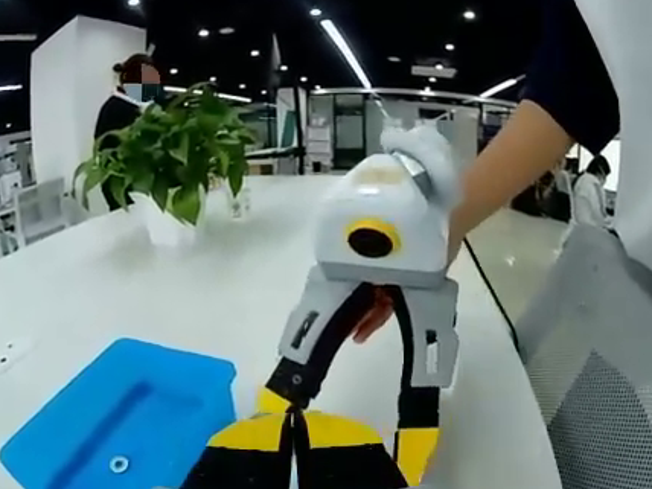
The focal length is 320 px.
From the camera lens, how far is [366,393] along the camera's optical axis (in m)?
0.263

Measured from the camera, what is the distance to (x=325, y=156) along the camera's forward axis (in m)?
5.560

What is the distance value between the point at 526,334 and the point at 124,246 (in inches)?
31.37

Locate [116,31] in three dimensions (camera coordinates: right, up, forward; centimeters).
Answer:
(-215.2, 239.5, 235.3)

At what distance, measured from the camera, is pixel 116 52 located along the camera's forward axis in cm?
245.3

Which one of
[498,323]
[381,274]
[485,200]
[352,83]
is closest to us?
[381,274]

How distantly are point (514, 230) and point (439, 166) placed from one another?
4.497 m

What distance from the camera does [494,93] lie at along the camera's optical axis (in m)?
4.909

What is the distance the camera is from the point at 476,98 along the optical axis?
16.483 feet

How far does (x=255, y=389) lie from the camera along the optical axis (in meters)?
0.265

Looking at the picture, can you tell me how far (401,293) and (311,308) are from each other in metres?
0.056

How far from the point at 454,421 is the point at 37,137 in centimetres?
403.8

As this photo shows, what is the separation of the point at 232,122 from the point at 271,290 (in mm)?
367

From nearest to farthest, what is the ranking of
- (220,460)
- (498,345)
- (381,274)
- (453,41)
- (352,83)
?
(220,460)
(381,274)
(498,345)
(453,41)
(352,83)

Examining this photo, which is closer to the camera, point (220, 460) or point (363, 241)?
point (220, 460)

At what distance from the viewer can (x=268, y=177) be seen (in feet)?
5.652

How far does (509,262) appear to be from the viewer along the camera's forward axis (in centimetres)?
284.3

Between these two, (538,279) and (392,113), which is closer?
(538,279)

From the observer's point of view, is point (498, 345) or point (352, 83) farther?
point (352, 83)

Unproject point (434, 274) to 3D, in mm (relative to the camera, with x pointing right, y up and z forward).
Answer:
(60, -16, 169)

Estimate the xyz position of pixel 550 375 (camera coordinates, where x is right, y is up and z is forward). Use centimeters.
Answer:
(25.1, -13.5, 26.7)

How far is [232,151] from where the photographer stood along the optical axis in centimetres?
59.1

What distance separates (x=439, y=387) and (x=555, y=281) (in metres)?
0.263
